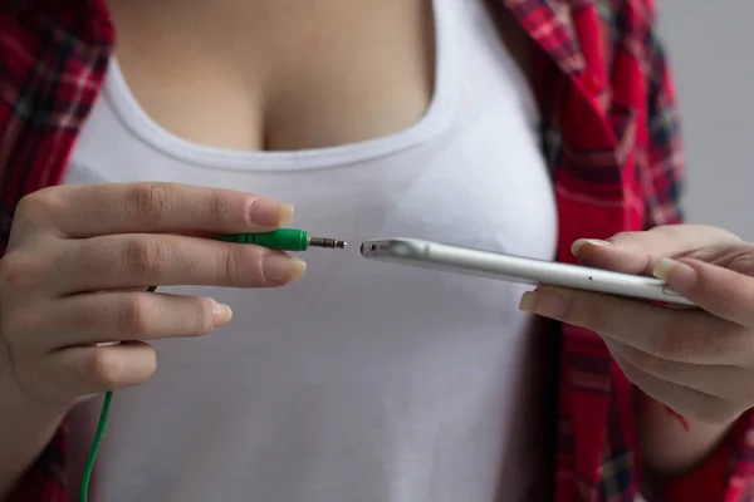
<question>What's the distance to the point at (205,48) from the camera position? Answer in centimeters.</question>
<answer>approximately 55.7 centimeters</answer>
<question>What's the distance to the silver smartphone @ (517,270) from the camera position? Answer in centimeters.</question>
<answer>approximately 43.4 centimeters</answer>
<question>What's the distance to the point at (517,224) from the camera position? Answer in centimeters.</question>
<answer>approximately 55.1 centimeters</answer>
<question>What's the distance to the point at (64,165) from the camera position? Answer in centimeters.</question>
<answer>approximately 53.8 centimeters</answer>
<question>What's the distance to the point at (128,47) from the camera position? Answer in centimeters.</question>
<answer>approximately 55.7 centimeters</answer>
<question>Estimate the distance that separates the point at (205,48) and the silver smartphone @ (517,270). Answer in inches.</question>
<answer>approximately 8.3 inches</answer>
